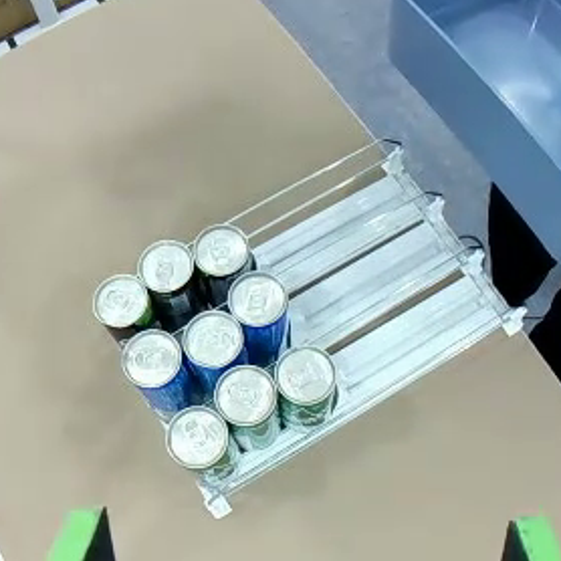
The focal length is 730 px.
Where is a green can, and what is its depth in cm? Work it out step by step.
Position in the image: (303, 372)
Edges: (277, 387), (335, 387)
Apparent span = 335 − 277 = 58 px
Physical span ≈ 4.8 cm
Distance from the camera = focal length × physical span / apparent span = 730 × 4.8 / 58 = 60.4 cm
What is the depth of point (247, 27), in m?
0.90
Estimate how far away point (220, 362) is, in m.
0.60
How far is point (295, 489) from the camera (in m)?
0.71
